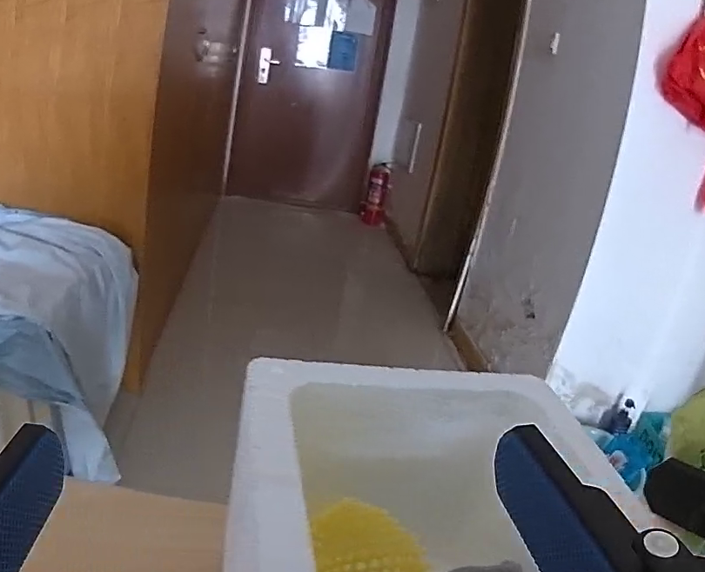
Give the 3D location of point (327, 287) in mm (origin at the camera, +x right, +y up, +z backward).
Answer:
(-125, -7, -2724)

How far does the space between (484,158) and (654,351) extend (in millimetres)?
1511

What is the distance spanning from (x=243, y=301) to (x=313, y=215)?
1.62 metres

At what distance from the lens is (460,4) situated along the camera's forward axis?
2.66 m

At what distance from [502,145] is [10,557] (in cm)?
227.7

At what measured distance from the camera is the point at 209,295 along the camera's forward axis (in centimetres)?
236.2

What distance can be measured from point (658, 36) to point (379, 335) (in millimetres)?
1636

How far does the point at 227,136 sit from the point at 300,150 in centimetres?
59.4

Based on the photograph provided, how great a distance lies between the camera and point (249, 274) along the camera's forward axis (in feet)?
8.80

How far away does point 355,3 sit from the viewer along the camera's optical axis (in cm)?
345.2

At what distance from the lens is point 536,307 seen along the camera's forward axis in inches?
69.78

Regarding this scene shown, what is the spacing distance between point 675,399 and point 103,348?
2.01 metres

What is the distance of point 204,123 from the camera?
7.549 ft

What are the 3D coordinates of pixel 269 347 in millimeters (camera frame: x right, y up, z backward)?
(-321, -240, -2059)

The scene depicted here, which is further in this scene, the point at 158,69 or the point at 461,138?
the point at 461,138

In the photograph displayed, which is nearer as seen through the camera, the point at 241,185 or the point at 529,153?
the point at 529,153

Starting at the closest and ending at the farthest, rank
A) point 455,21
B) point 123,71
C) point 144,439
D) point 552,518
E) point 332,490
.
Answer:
1. point 552,518
2. point 332,490
3. point 123,71
4. point 144,439
5. point 455,21

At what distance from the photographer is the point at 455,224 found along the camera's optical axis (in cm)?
298.8

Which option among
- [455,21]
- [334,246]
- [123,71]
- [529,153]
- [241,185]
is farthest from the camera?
[241,185]

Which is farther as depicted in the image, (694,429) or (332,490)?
(332,490)

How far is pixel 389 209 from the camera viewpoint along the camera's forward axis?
3.79 m

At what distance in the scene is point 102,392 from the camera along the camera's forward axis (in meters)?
1.26

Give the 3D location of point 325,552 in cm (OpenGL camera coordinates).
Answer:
(-0.8, -10.5, -19.3)
